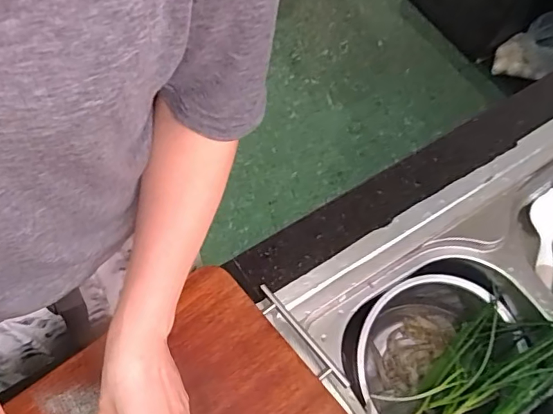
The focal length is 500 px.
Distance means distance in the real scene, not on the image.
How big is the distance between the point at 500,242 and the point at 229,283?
0.380 metres

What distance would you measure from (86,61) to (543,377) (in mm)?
669

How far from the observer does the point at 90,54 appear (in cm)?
22.2

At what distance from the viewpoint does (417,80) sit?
1843 mm

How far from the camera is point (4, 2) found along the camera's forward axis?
0.622 ft

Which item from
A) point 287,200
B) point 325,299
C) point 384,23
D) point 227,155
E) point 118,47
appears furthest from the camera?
point 384,23

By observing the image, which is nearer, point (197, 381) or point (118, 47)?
point (118, 47)

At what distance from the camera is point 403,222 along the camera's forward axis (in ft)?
2.220

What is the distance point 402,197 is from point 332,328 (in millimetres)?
205

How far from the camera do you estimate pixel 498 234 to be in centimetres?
71.8

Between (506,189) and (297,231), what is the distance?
0.997 feet

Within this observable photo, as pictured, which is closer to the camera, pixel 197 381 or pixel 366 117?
pixel 197 381

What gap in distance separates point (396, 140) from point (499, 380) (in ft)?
3.709

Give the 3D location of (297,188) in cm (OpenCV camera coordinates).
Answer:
(5.6, -5.1, 161.4)

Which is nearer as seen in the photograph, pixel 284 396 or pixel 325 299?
pixel 284 396

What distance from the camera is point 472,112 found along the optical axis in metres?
1.753

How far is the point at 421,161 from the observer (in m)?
0.726

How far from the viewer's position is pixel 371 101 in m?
1.787

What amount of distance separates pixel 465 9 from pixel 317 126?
21.03 inches

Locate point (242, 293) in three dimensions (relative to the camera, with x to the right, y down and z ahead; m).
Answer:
(-0.041, 0.100, 0.559)

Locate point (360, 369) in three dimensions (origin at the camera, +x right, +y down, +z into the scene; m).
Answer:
(0.105, 0.210, 0.632)

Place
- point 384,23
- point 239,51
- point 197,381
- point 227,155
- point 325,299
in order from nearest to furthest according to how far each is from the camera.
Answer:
point 239,51 < point 227,155 < point 197,381 < point 325,299 < point 384,23

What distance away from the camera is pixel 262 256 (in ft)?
2.052
